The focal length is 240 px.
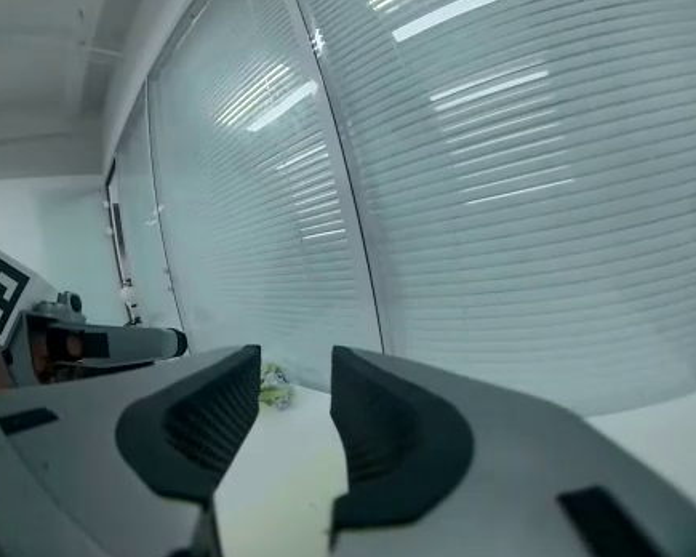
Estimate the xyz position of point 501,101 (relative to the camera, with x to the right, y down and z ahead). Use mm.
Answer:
(261, -258, 302)

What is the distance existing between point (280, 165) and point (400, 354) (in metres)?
0.52

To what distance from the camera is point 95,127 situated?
1524 millimetres

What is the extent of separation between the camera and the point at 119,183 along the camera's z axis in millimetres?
1345

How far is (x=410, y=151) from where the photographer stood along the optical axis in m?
0.40

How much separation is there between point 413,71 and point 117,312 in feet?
10.73

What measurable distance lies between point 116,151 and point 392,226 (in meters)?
2.41

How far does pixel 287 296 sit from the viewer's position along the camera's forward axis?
2.106 feet

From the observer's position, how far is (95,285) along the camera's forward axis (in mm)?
1786

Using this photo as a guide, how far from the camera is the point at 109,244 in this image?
1884 mm

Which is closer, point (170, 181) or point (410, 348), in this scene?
point (410, 348)

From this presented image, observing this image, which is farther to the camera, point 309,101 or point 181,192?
point 181,192

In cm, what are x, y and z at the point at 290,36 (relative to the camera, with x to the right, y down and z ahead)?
(-11.3, -60.2, 40.6)

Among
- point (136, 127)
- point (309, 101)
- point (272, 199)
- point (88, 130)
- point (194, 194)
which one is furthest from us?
point (88, 130)

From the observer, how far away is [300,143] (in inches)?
19.41

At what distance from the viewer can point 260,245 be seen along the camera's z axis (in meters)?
0.65

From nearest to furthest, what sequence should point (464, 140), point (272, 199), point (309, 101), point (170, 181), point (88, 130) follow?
point (464, 140), point (309, 101), point (272, 199), point (170, 181), point (88, 130)

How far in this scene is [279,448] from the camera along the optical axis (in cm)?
43.7

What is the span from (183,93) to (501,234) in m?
1.19

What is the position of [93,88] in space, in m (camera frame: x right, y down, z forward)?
(-2.770, -2.020, 1.187)

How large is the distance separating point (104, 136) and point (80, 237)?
1208 mm

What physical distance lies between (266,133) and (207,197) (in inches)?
14.21

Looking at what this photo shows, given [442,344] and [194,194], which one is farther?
[194,194]
